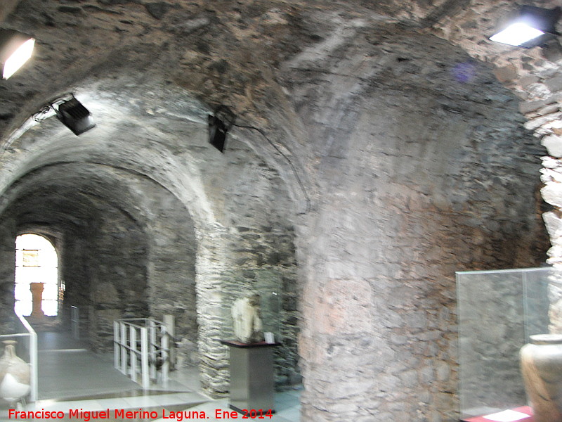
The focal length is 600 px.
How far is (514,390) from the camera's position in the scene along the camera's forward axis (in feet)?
11.1

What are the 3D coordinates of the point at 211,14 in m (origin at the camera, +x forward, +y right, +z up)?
(4.12, -0.48, 1.36)

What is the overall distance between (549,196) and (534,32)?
90cm

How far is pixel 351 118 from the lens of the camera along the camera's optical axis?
485cm

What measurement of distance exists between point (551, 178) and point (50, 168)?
7.49 meters

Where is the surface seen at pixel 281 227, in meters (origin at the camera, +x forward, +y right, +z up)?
(7.82, 0.00, -0.22)

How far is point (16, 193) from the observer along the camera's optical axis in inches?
366

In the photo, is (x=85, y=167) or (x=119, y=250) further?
(x=119, y=250)

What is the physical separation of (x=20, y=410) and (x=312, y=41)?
5.22 m

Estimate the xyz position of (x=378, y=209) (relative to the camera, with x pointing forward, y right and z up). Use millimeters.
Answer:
(4973, 813, 15)

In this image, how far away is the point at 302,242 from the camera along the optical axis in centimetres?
523

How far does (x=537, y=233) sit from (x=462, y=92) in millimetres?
2033

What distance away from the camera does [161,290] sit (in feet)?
32.0

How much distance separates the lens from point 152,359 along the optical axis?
29.4 ft

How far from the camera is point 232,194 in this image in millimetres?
7336

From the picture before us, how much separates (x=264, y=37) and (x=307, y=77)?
511mm

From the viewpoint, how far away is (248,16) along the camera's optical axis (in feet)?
13.4

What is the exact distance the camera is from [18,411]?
659 centimetres

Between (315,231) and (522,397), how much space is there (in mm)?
2177

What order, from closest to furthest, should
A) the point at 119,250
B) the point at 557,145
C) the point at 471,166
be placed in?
1. the point at 557,145
2. the point at 471,166
3. the point at 119,250

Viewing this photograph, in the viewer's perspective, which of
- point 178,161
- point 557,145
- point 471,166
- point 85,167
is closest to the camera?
point 557,145

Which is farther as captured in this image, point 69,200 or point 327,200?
point 69,200

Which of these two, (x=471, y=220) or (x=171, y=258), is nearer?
(x=471, y=220)
